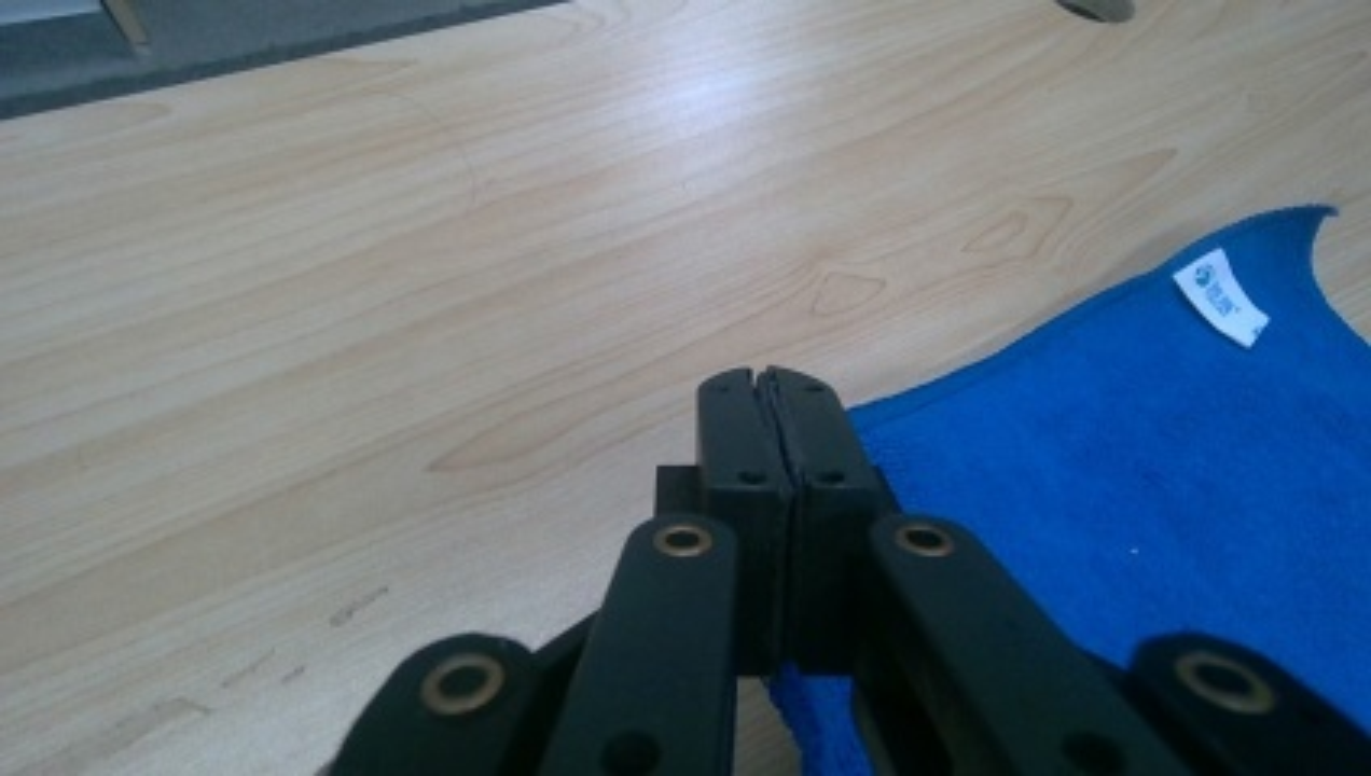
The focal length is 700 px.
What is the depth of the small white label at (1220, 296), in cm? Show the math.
Physical size ≈ 3.5 cm
Opposite edges: (1197, 262), (1252, 345)
Size in pixels = √((1252 − 1197)² + (345 − 262)²) = 100 px
Distance = focal length × physical size / size in pixels = 700 × 3.5 / 100 = 24.5 cm
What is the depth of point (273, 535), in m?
0.17
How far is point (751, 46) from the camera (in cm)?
30.4
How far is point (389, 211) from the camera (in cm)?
23.0
